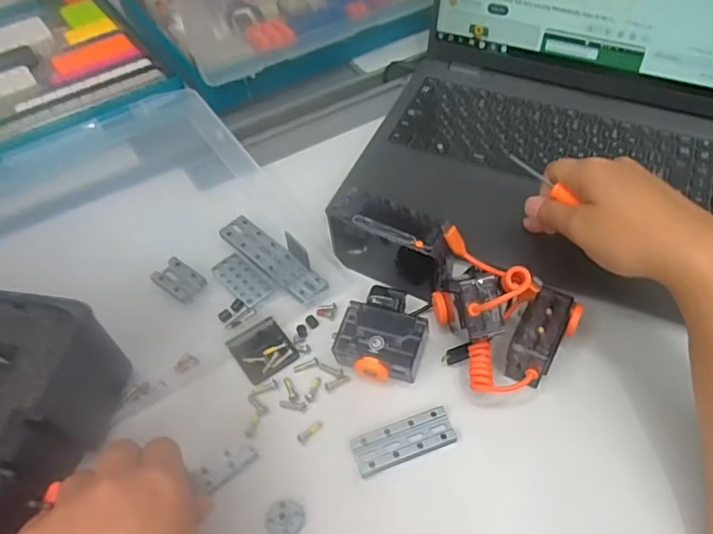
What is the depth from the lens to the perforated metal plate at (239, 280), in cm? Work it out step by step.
Opposite edges: (223, 259), (265, 301)
Real size across the line of sight ≈ 4.4 cm
Apparent size = √((265 - 223)² + (301 - 259)²) = 59 px
Focal length ≈ 550 px
Depth = focal length × real size / apparent size = 550 × 4.4 / 59 = 41.0 cm
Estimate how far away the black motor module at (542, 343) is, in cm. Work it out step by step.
Opposite edges: (563, 292), (512, 379)
Real size across the line of sight ≈ 6.8 cm
Apparent size = √((563 - 512)² + (379 - 292)²) = 101 px
Depth = focal length × real size / apparent size = 550 × 6.8 / 101 = 37.0 cm
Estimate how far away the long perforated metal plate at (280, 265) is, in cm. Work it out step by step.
Opposite edges: (229, 222), (318, 297)
Real size across the line of sight ≈ 8.9 cm
Apparent size = √((318 - 229)² + (297 - 222)²) = 116 px
Depth = focal length × real size / apparent size = 550 × 8.9 / 116 = 42.2 cm
